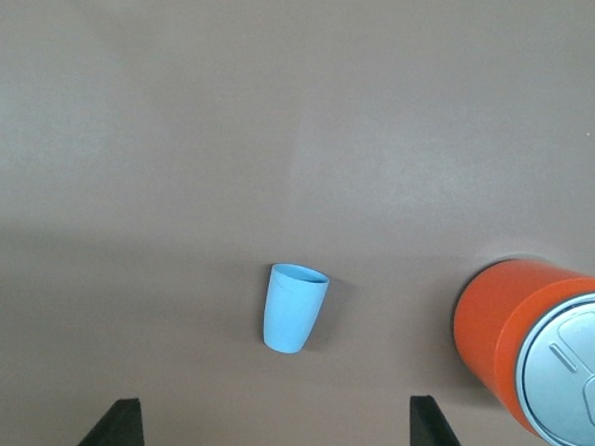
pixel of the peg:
peg not found
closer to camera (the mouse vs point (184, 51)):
can't see any mouse
point (175, 54) depth (from camera):
640mm
range to the cup:
585mm
large orange canister pixel:
(539, 343)
